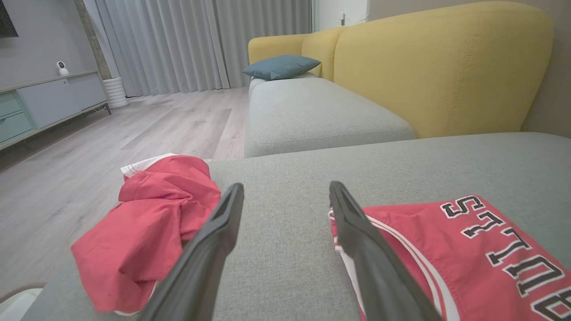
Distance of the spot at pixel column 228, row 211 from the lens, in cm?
Roughly 8.3 cm

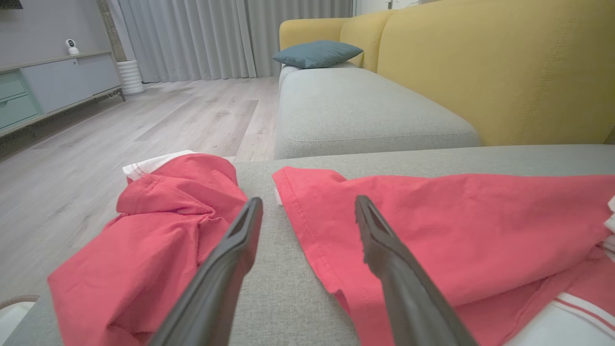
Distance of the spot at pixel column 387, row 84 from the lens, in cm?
Roughly 103.0 cm

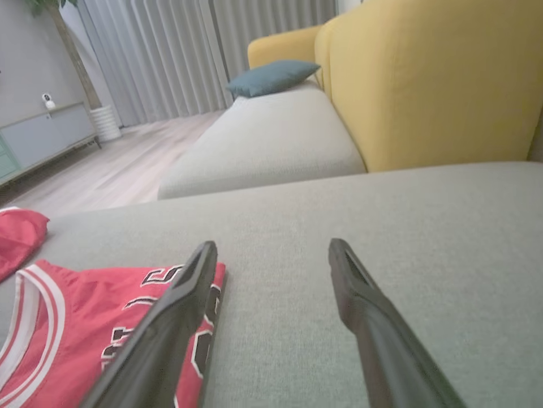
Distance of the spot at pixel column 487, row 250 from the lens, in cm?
Roughly 28.2 cm

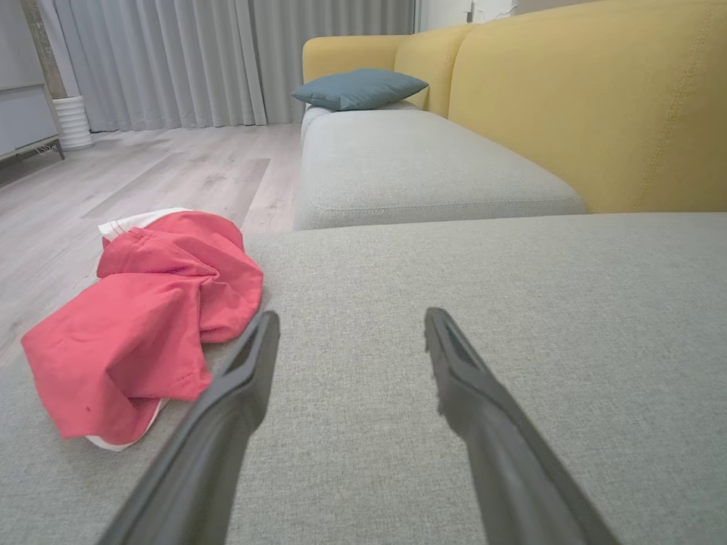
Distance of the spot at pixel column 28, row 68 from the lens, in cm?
Roughly 256.8 cm

